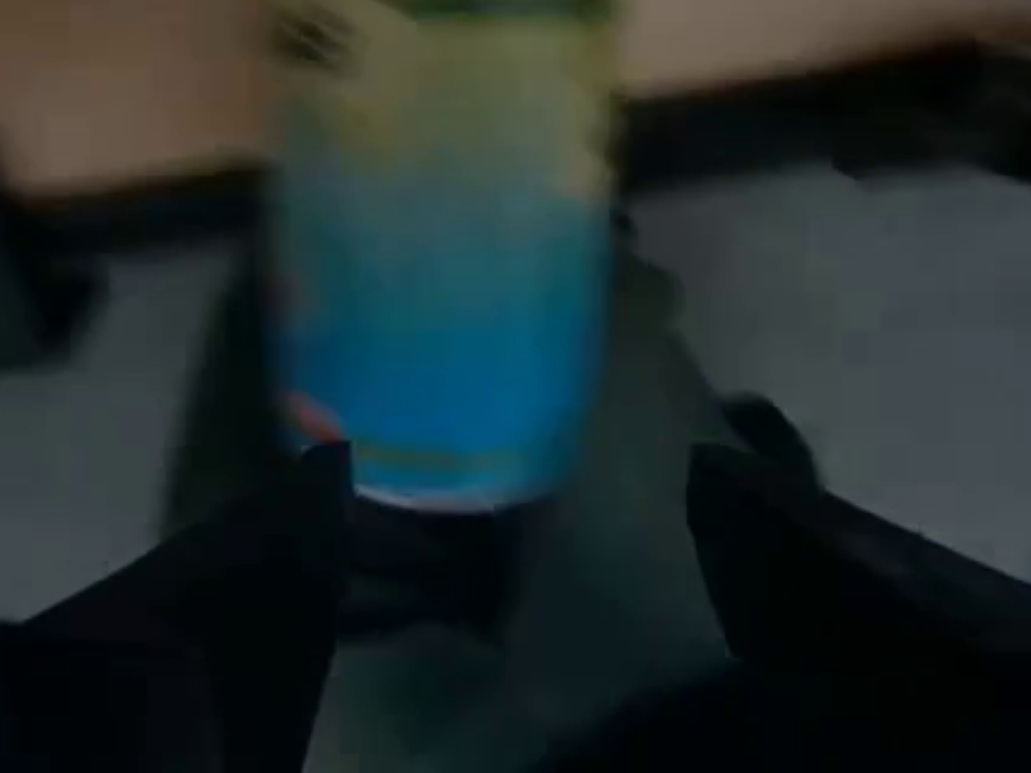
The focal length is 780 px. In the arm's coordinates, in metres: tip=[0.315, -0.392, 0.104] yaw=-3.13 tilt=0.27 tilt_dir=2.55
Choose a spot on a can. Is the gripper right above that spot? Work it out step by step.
Can: pixel (442, 39)
Going straight down, the gripper lands at: (457, 327)
Gap right in the picture ≈ -0.001 m
Gap up in the picture ≈ 0.052 m
Picture right, in the arm's axes = (cos(yaw), sin(yaw)) = (cos(-3.13), sin(-3.13)) = (-1.000, -0.012)
Picture up, in the arm's axes = (-sin(yaw), cos(yaw)) = (0.012, -1.000)
Move = gap right × picture right + gap up × picture up = -0.001 × (-1.000, -0.012) + 0.052 × (0.012, -1.000) = (0.002, -0.052) m
Target = tip + move = (0.315, -0.392) + (0.002, -0.052) = (0.317, -0.444) m
Distance to move = √(0.002² + (-0.052)²) = 0.052 m
Lined up (within 0.02 m)? 0.052 ≥ 0.02, so no
